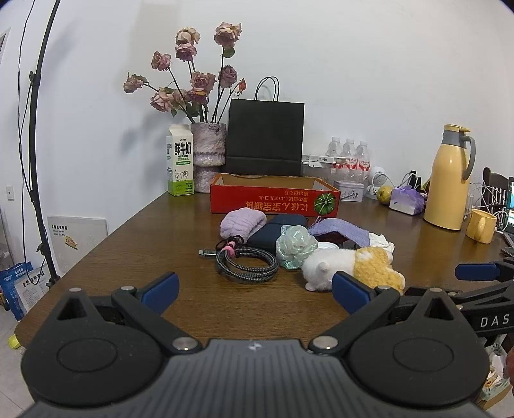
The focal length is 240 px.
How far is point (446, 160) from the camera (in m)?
0.523
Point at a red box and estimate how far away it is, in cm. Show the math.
Position in the image: (309, 196)
Edges: (210, 193), (339, 197)
Size in pixels = sqrt((339 - 210)^2 + (197 - 193)^2) = 129 px
Actual size: about 32.3 cm
Depth = focal length * actual size / size in pixels = 240 * 32.3 / 129 = 60.1 cm
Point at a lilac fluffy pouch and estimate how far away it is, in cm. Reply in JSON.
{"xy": [245, 221], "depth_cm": 41.9}
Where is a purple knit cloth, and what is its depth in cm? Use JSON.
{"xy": [359, 235], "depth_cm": 41.0}
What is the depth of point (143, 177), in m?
0.898
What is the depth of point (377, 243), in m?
0.403
